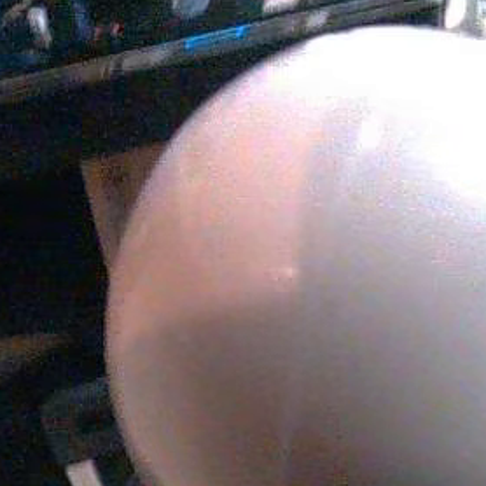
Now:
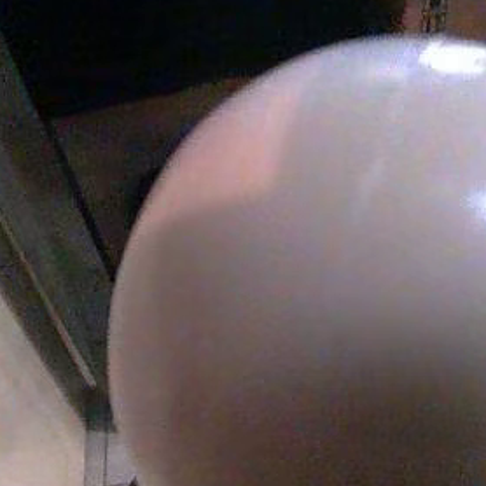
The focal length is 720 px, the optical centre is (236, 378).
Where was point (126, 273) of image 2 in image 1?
on the gripper
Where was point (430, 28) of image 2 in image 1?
hidden
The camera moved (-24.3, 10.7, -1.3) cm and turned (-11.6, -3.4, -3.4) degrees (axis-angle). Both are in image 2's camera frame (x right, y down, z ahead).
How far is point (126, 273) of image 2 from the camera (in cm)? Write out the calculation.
In image 1: it moves with the camera, so can't triangulate
Estimated depth ≈ 6.2 cm
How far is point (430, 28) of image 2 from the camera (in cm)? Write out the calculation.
In image 1: hidden, so can't triangulate
Estimated depth ≈ 71.2 cm
